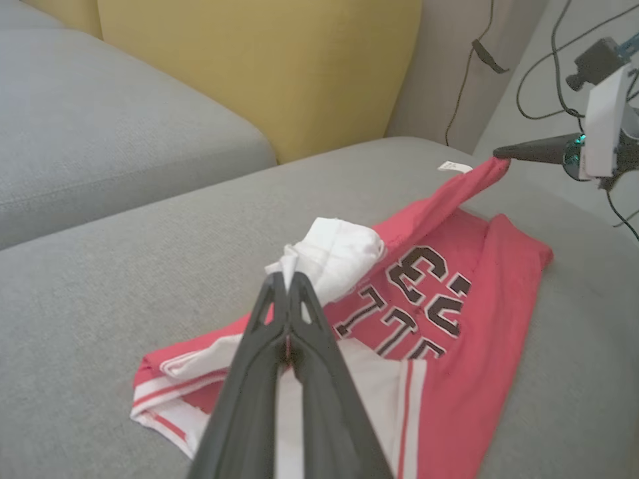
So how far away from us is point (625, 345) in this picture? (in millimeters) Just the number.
357
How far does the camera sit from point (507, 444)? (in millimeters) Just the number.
230
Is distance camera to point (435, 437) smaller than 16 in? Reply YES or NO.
YES.
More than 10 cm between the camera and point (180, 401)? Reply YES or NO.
YES.
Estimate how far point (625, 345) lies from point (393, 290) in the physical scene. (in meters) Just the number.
0.270
